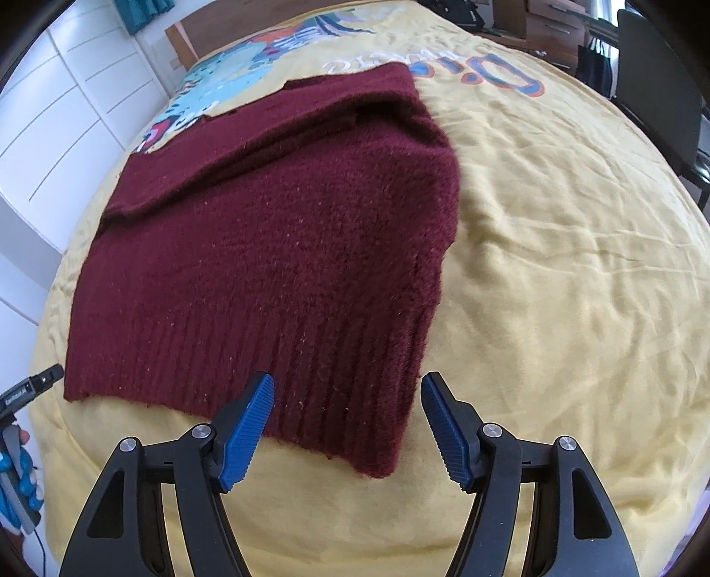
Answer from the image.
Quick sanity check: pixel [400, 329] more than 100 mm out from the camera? yes
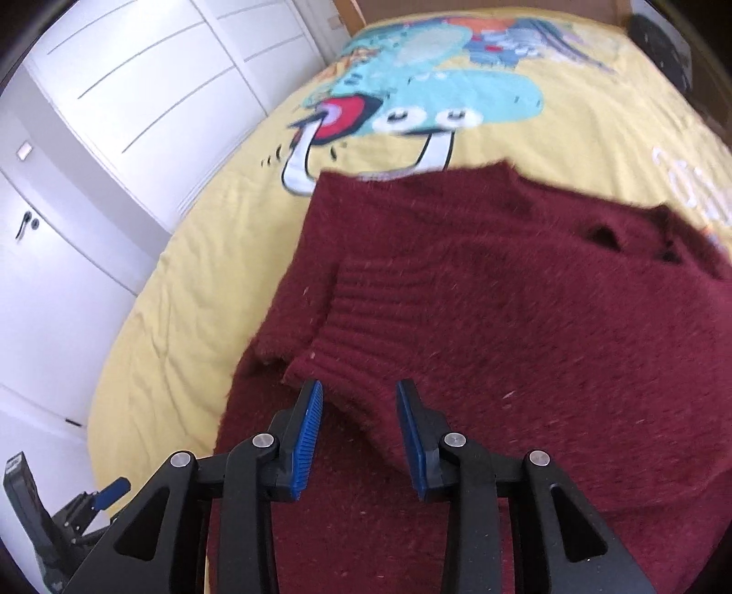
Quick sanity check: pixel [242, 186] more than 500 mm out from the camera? no
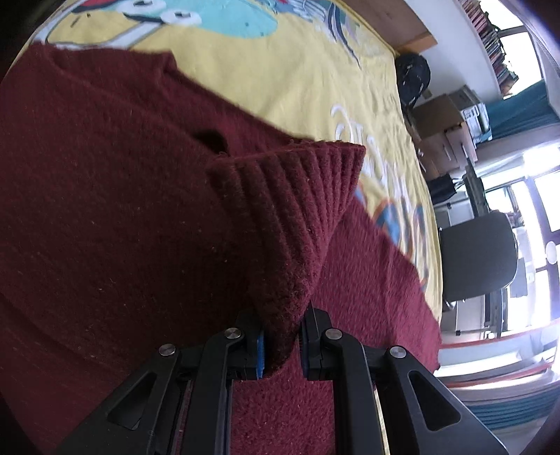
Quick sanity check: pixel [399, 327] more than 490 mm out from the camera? no
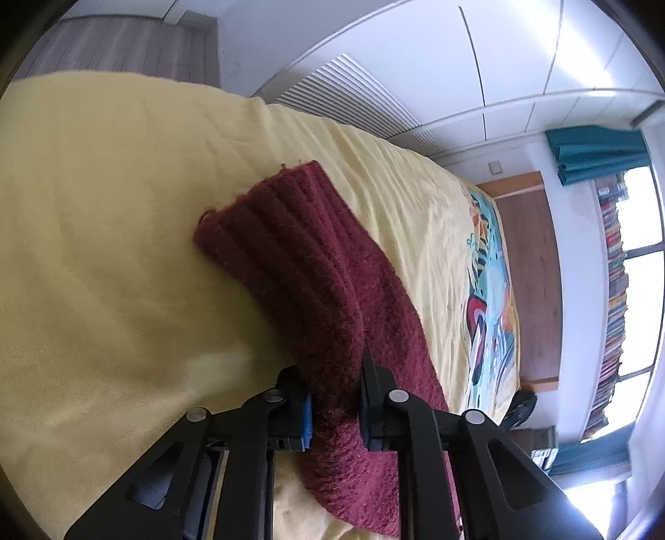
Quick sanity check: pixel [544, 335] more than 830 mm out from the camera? yes
